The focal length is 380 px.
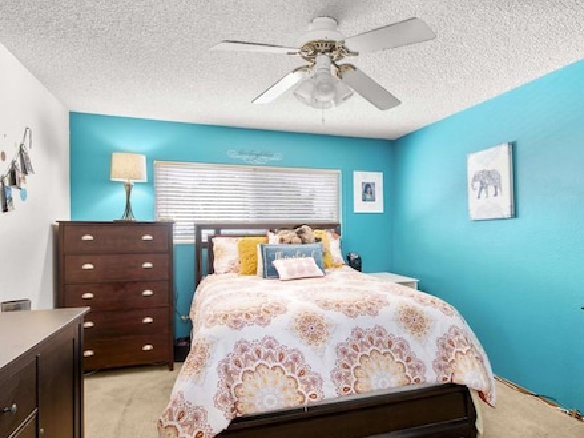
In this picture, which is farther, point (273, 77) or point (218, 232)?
point (218, 232)

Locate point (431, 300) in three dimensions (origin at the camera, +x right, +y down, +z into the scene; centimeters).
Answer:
(87, 50, 226)

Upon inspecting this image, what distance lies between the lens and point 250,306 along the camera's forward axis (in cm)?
208

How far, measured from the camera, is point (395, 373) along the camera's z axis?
1.94 meters

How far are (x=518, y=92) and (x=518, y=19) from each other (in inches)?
42.7

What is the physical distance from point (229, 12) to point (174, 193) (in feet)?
7.70

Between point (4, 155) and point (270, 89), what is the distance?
5.61 ft

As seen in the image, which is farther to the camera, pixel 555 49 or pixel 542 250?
pixel 542 250

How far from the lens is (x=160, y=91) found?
309cm

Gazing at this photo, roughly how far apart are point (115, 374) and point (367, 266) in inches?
111

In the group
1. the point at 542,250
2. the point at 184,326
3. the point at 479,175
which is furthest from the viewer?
the point at 184,326

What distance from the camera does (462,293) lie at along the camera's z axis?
3.47 m

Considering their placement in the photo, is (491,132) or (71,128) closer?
(491,132)

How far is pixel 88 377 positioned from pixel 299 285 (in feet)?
6.61

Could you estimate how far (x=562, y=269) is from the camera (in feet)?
8.29

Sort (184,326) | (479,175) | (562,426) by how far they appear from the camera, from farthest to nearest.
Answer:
(184,326), (479,175), (562,426)

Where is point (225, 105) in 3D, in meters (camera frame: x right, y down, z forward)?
(-0.58, -1.01, 3.42)

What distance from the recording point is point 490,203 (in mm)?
3111

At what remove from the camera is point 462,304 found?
136 inches

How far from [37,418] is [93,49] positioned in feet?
6.75

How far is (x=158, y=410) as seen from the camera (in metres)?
2.64

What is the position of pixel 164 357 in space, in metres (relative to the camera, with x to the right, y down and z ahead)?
(-1.12, 1.23, 3.40)

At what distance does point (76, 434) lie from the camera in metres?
1.89
